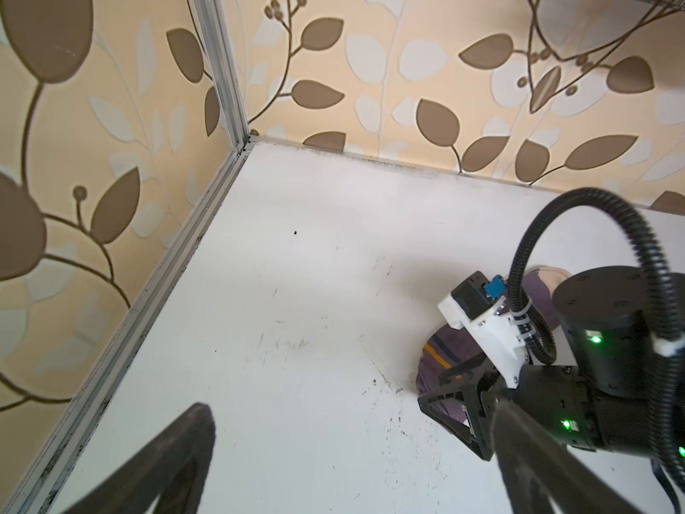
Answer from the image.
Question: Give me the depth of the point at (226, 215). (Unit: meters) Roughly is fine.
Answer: 0.52m

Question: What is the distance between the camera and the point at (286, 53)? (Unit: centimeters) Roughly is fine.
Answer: 54cm

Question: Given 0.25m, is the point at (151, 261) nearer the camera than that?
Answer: no

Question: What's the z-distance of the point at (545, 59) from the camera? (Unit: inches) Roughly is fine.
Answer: 18in

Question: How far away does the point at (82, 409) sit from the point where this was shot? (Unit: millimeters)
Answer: 363mm

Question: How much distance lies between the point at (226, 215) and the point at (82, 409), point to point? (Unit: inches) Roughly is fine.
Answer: 12in

